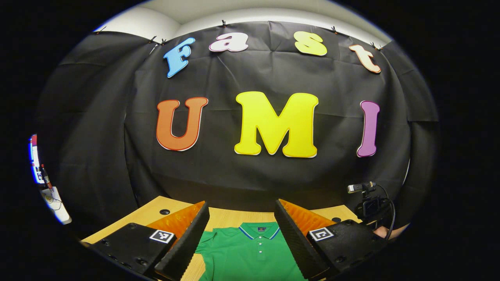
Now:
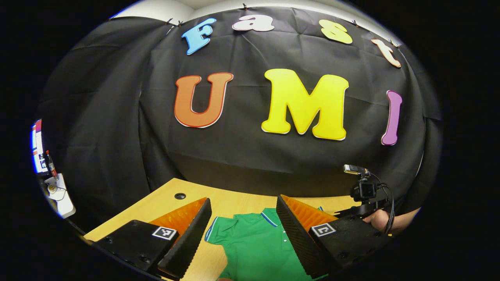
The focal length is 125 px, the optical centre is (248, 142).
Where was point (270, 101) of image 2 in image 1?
[241, 124]
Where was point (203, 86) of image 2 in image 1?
[181, 110]
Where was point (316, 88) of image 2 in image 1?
[285, 108]
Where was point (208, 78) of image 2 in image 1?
[185, 102]
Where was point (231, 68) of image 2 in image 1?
[206, 92]
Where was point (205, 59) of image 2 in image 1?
[183, 82]
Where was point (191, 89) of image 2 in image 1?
[170, 113]
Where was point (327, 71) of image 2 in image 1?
[297, 89]
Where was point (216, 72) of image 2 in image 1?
[193, 96]
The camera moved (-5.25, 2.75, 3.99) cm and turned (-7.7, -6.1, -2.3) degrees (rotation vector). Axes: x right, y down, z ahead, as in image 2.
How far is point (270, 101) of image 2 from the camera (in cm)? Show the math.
Match in image 1: (241, 124)
Lens distortion: too large to triangulate
Estimated depth ~ 41.1 cm
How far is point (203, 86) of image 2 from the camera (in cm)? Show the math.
Match in image 1: (181, 110)
Lens distortion: too large to triangulate
Estimated depth ~ 44.2 cm
